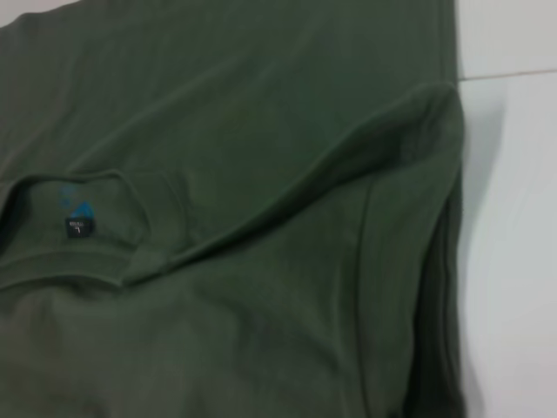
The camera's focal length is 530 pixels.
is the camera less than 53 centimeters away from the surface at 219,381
Yes.

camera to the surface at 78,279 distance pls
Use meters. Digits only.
0.344

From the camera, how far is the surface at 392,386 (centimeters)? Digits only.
23.6

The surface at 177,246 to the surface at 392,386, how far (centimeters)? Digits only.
15.8

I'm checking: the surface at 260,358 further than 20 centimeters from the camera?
Yes.

